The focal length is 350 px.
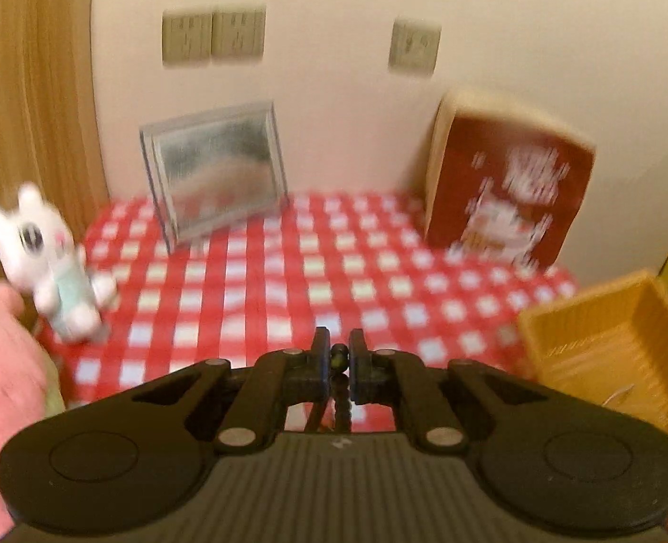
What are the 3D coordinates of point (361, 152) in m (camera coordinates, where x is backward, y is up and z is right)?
(-0.617, 0.216, 0.050)

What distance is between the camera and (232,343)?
0.358 m

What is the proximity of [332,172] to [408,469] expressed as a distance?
0.617 metres

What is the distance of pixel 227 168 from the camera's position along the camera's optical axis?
491mm

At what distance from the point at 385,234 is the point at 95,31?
0.620 meters

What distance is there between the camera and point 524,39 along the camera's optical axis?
0.507 meters

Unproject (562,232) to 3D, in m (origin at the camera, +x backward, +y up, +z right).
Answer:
(-0.472, 0.057, 0.361)

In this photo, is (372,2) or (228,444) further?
(372,2)

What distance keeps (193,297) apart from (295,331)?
136 millimetres

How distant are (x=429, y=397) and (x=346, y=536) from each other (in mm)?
42

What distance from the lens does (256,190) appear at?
53.4 centimetres

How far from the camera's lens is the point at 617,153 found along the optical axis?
0.702 meters

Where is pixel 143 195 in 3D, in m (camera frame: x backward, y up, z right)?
(-0.586, 0.137, -0.361)

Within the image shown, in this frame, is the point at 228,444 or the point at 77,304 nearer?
the point at 228,444

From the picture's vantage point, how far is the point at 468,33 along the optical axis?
498mm

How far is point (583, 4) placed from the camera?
0.446 m

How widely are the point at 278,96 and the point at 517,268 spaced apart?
1.589 feet

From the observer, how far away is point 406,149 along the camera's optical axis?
2.045 feet

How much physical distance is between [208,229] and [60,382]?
1.003ft

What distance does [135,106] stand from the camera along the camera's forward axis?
1.608 ft

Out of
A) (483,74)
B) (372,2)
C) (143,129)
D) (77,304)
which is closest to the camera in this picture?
(77,304)

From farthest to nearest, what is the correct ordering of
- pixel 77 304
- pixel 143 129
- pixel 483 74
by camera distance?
pixel 483 74 → pixel 143 129 → pixel 77 304

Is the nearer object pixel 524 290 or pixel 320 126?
pixel 524 290
